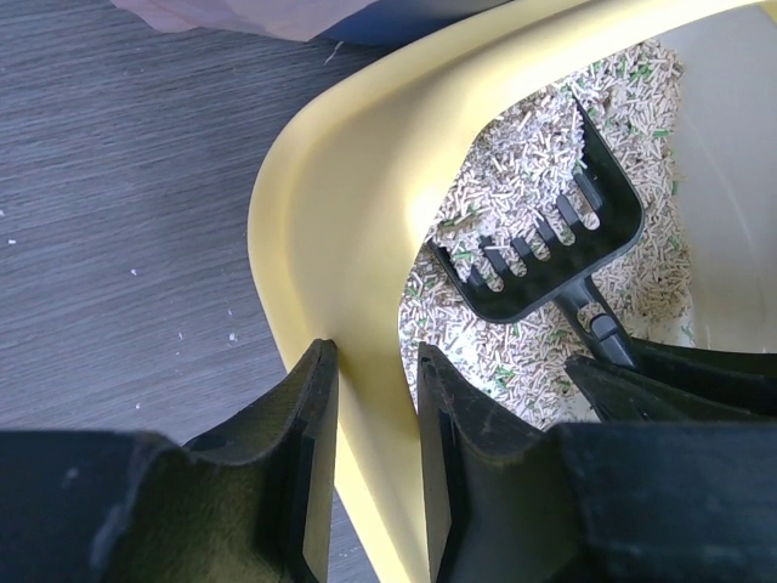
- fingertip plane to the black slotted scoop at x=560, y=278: 8.3 centimeters
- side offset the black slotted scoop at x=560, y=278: Right: 9.3 centimeters
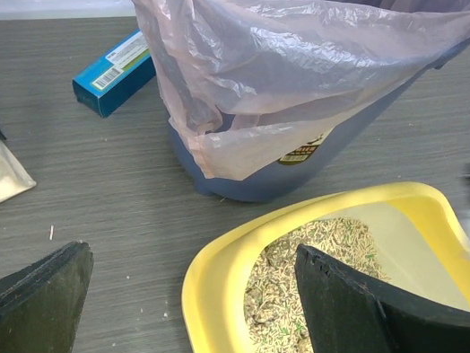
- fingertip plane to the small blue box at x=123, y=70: 35.7 centimeters
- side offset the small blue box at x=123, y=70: Left: 9.6 centimeters
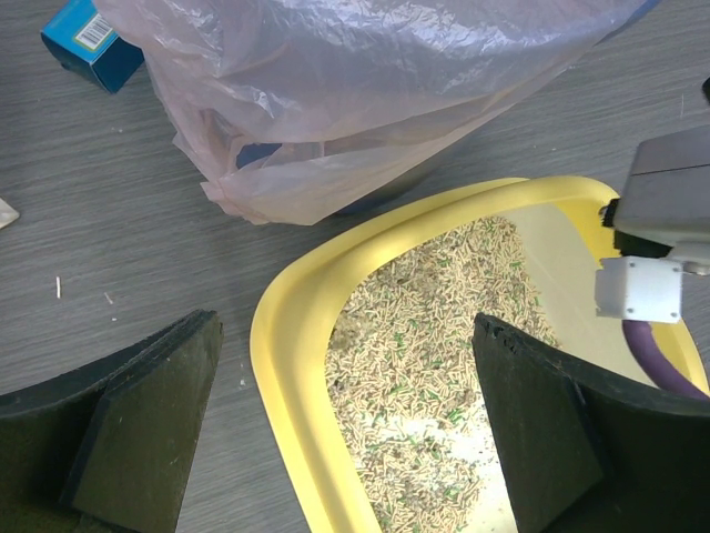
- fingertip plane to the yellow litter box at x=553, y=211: 17.2 centimeters
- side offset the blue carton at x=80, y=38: Left: 21.3 centimeters
